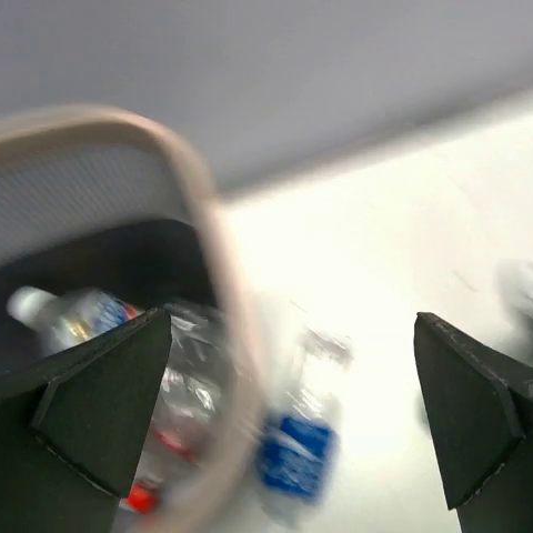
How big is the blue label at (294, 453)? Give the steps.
Real size ≈ 6.6 cm
Edges: (284, 492), (304, 420)
Size in pixels = √((304 - 284)² + (492 - 420)²) = 75 px
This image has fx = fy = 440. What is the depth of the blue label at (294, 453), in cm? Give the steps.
Distance = focal length × real size / size in pixels = 440 × 6.6 / 75 = 38.7 cm
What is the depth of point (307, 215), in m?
0.582
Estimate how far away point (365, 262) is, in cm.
55.2
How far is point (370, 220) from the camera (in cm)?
57.7
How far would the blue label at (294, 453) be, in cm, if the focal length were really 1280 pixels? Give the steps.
Distance = focal length × real size / size in pixels = 1280 × 6.6 / 75 = 112.6 cm
